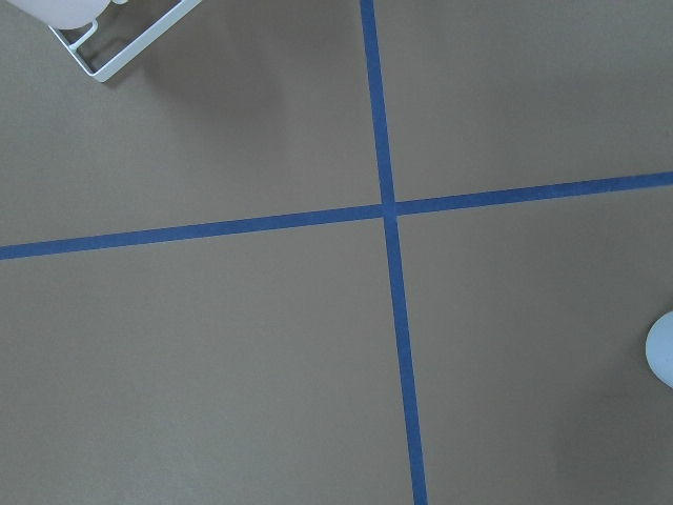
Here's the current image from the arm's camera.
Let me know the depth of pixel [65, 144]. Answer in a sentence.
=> Along the camera's viewing axis, pixel [65, 144] is 0.372 meters out.
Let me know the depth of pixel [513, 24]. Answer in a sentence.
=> Along the camera's viewing axis, pixel [513, 24] is 0.354 meters out.
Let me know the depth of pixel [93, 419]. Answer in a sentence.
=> Along the camera's viewing axis, pixel [93, 419] is 0.375 meters out.
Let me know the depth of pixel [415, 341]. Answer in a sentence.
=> Along the camera's viewing axis, pixel [415, 341] is 0.363 meters out.
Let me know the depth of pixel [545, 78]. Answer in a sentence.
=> Along the camera's viewing axis, pixel [545, 78] is 0.354 meters out.
